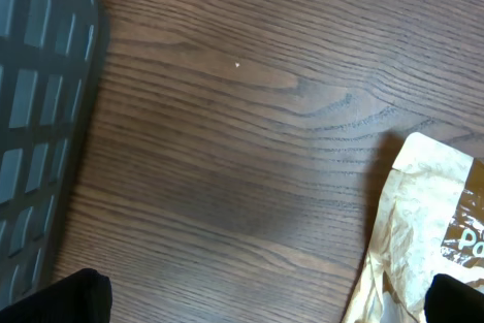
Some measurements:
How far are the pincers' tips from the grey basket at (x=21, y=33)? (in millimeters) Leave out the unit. 136
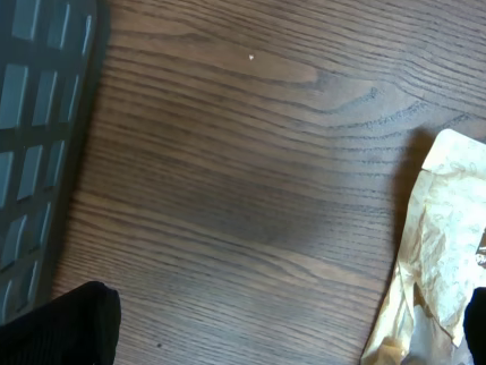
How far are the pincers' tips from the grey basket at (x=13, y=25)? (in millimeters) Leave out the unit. 141
